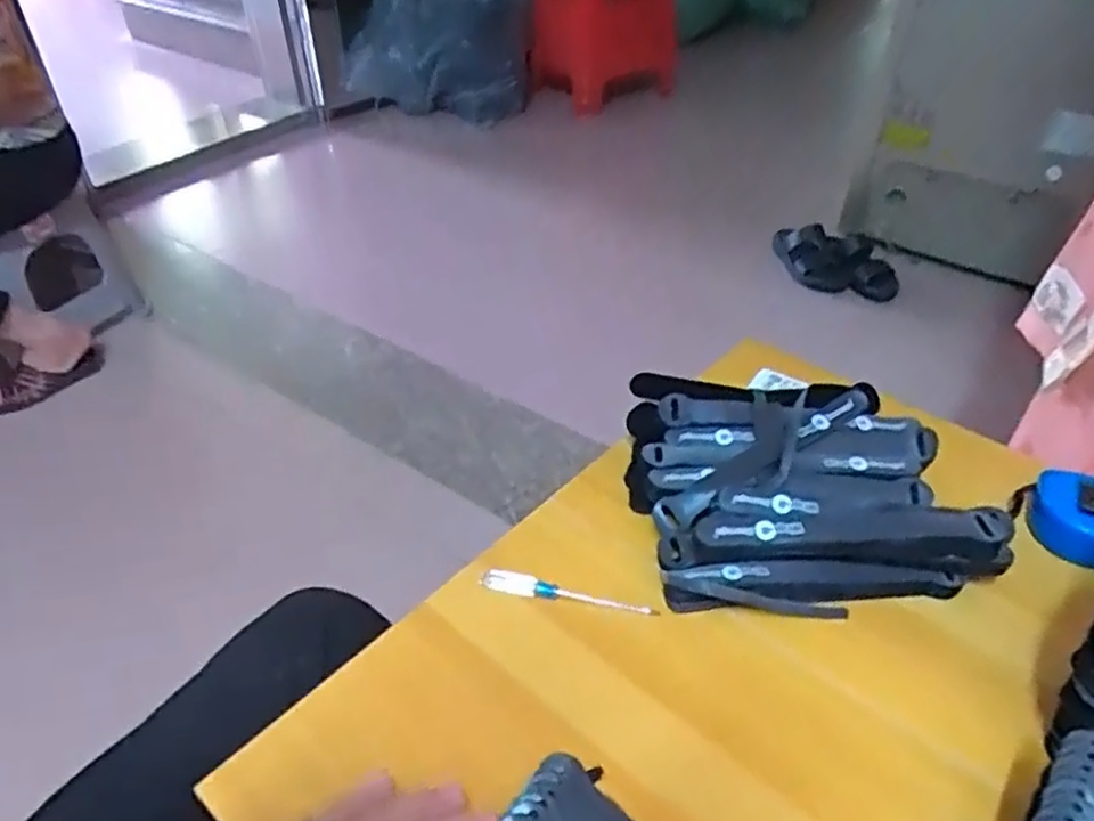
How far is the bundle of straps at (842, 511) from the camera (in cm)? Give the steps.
Opposite edges: (628, 501), (1011, 518)
Physical size parallel to the image plane ≈ 28.4 cm
Apparent size = √((1011 - 628)² + (518 - 501)²) = 383 px
Focal length ≈ 780 px
Distance = focal length · physical size / apparent size = 780 · 28.4 / 383 = 57.8 cm
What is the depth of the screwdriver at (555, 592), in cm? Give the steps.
Opposite edges: (481, 579), (659, 613)
Physical size parallel to the image plane ≈ 12.2 cm
Apparent size = √((659 - 481)² + (613 - 579)²) = 181 px
Distance = focal length · physical size / apparent size = 780 · 12.2 / 181 = 52.6 cm
